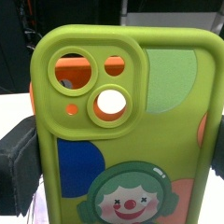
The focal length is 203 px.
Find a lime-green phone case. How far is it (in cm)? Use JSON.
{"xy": [132, 135], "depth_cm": 7.9}
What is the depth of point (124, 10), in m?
1.346
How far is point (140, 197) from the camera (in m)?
0.089
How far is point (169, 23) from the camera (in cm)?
147.4
